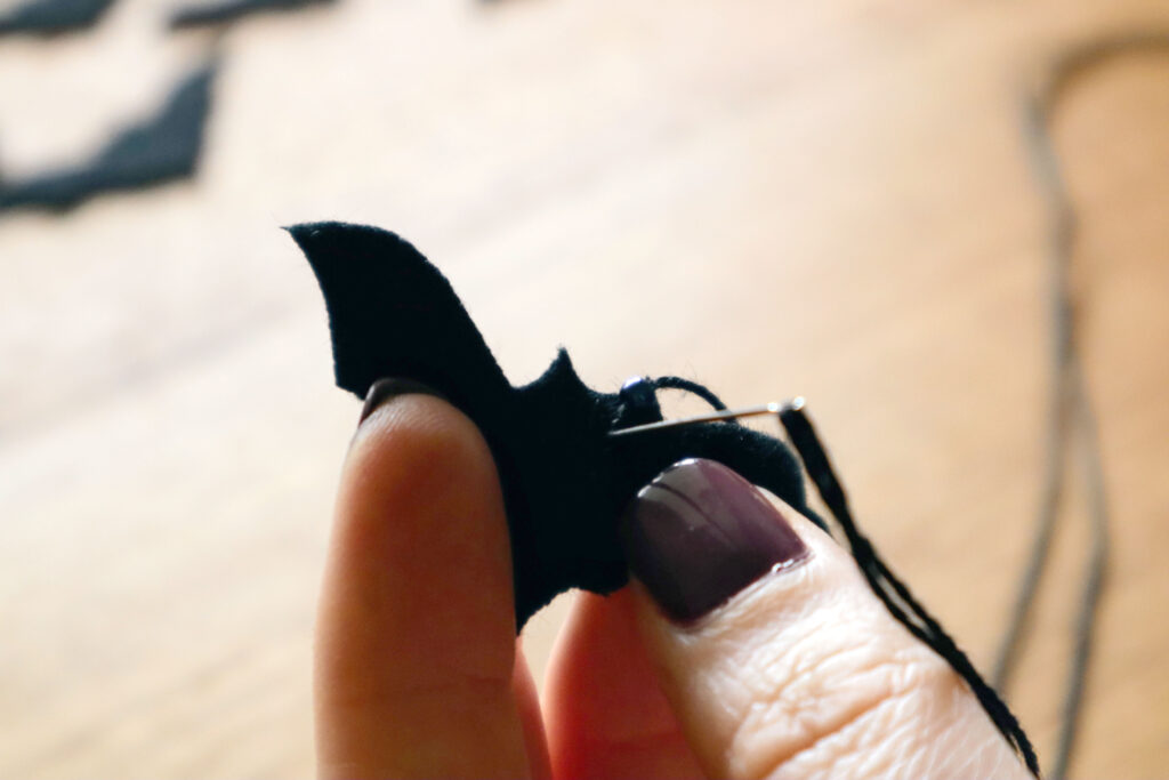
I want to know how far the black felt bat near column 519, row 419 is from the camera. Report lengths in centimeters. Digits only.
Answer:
9.5
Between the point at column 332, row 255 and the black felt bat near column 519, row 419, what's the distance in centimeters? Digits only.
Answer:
2.0
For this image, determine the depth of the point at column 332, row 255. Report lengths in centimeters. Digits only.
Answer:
8.6
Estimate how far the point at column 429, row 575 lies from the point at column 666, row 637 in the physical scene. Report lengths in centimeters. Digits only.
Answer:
2.0
